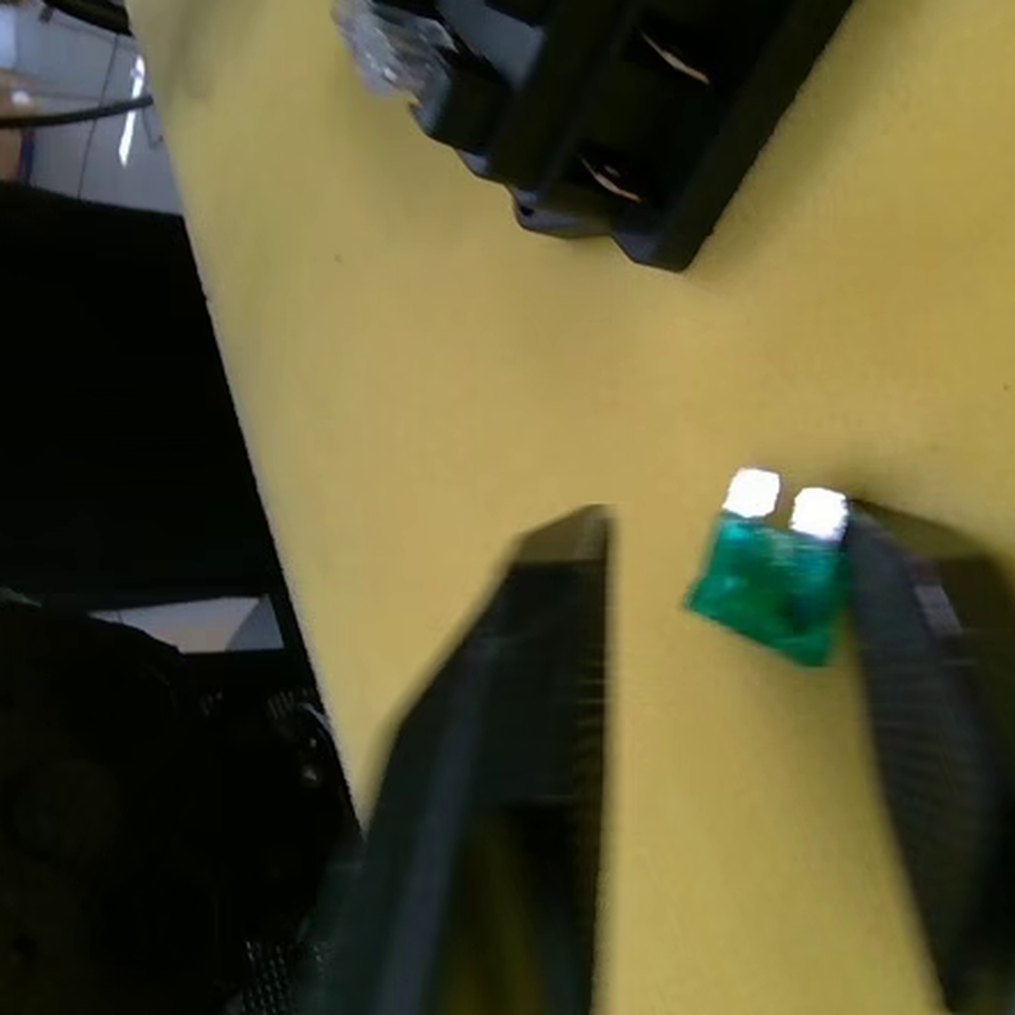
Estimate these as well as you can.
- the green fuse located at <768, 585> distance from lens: 4 inches
